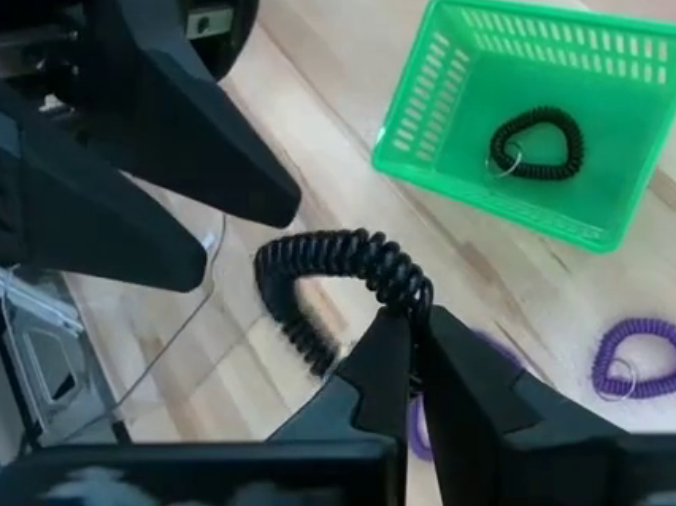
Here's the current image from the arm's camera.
The black spring keychain located at (551, 172) is roughly 0.055 meters across.
